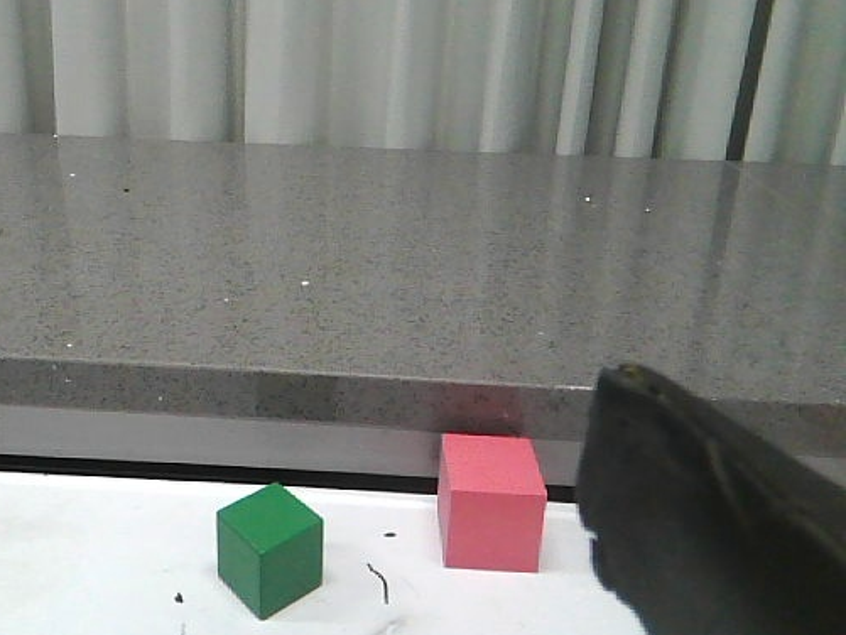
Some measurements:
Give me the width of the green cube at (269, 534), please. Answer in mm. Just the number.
72
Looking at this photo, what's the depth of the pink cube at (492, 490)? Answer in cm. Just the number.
51.7
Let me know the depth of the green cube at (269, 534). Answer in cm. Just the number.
49.3
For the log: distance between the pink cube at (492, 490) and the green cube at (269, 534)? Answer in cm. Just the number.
14.1
